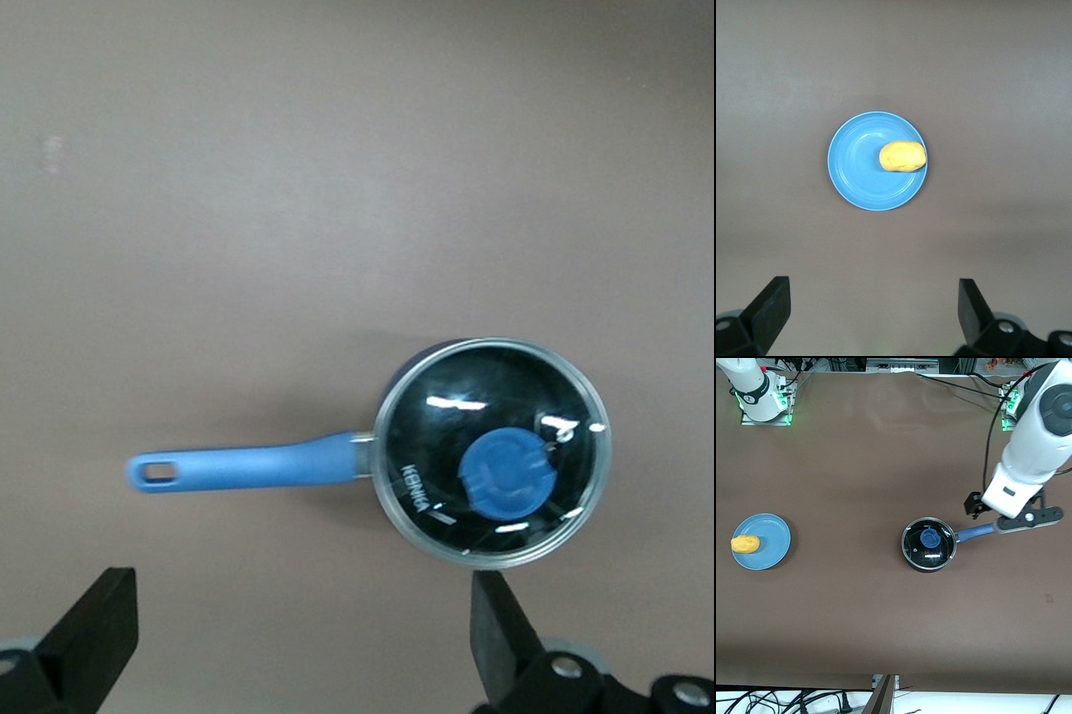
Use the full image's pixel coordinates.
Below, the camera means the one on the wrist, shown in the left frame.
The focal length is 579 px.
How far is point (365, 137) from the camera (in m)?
0.476
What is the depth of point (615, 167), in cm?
47.5
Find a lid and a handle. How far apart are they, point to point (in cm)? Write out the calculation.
Lid: pixel (434, 432), depth ≈ 41.3 cm
Handle: pixel (241, 470), depth ≈ 41.4 cm
Difference across the image ≈ 14.1 cm
Depth difference = 41.4 - 41.3 = 0.1 cm
Straight-line distance = sqrt(difference across the image^2 + depth difference^2) = sqrt(14.1^2 + 0.1^2) = 14.1 cm
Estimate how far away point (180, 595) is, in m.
0.525
